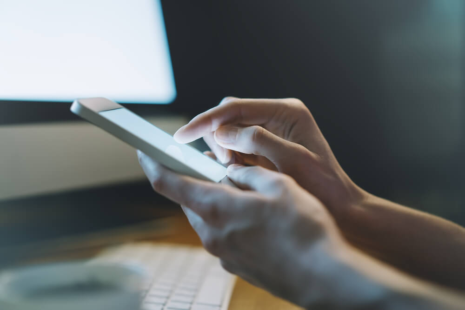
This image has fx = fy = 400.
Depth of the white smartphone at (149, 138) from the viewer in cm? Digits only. 27.4
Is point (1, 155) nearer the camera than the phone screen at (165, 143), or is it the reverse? phone screen at (165, 143)
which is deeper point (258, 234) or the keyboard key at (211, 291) keyboard key at (211, 291)
